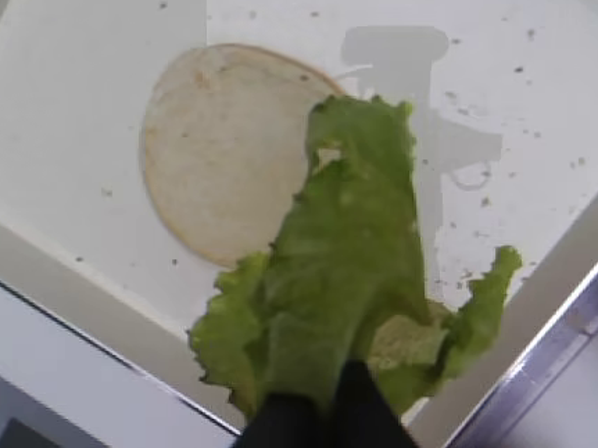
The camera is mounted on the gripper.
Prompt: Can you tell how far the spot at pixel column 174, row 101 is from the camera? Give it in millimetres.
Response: Close to 271 mm.

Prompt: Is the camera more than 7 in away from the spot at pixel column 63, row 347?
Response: Yes.

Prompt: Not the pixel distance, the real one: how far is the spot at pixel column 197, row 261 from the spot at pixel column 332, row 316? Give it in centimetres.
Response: It comes to 19.0 cm.

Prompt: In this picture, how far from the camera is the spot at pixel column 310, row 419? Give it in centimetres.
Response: That's 9.6 cm.

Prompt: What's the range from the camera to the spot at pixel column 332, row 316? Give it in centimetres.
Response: Maybe 11.0 cm.

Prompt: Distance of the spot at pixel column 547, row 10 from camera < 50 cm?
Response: Yes.

